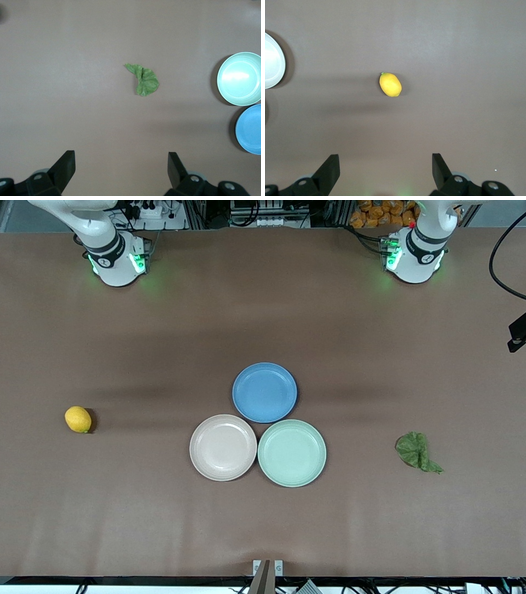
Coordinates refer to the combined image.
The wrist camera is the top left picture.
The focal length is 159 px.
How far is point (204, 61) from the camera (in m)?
0.597
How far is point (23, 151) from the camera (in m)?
0.630
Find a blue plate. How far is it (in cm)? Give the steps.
Location: (250, 128)
Edges: (247, 108), (247, 151)
Apparent span = 151 - 108 = 43 px
Actual span ≈ 16.6 cm
Depth = focal length · actual span / apparent span = 159 · 16.6 / 43 = 61.4 cm
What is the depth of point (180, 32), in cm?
59.0
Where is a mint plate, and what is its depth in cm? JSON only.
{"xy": [240, 79], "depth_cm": 58.7}
